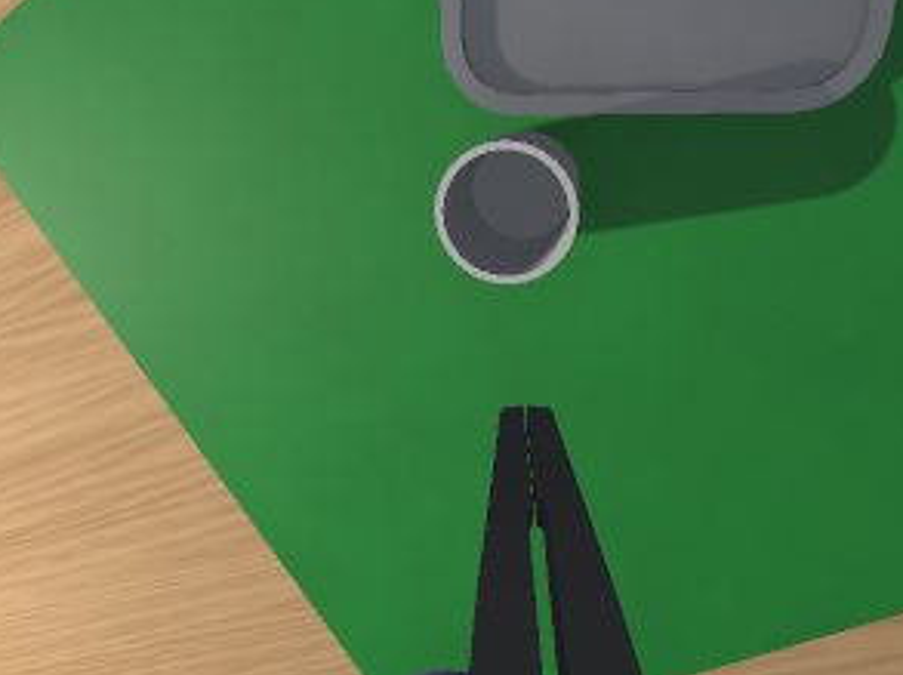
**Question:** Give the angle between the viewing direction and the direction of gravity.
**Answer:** ~24°

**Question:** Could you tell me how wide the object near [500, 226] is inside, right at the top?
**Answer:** ~44 millimetres

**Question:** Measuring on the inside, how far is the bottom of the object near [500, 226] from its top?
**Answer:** ~55 millimetres

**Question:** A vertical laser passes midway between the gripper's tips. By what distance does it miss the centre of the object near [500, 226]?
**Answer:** ~26 millimetres

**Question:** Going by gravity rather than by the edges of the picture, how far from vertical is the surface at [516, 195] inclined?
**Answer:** ~90°

